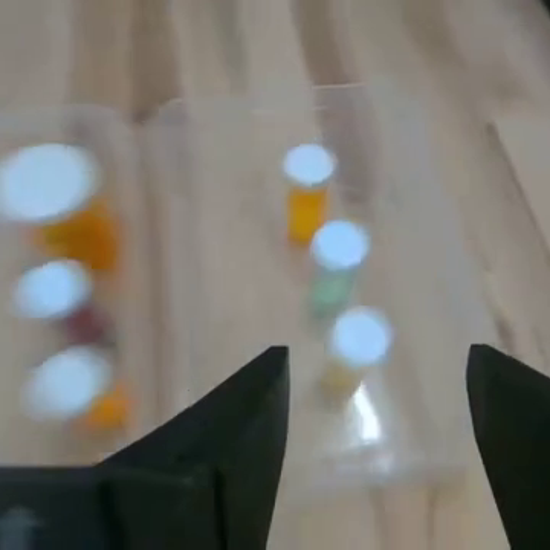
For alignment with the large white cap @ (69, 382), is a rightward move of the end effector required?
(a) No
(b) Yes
(a)
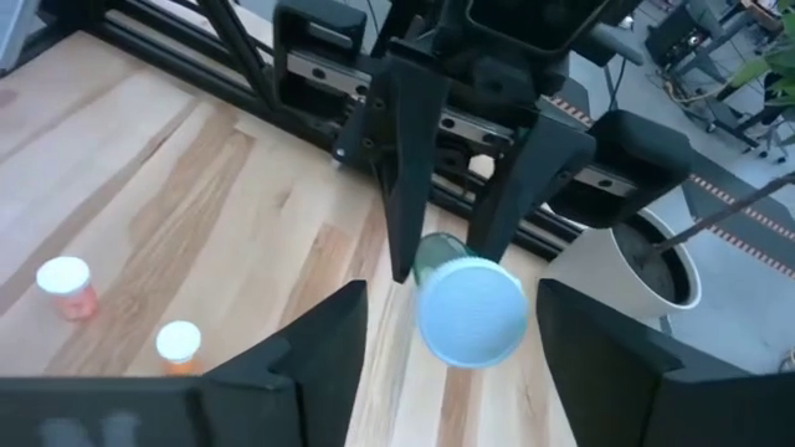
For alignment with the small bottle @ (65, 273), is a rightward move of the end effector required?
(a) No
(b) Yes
(a)
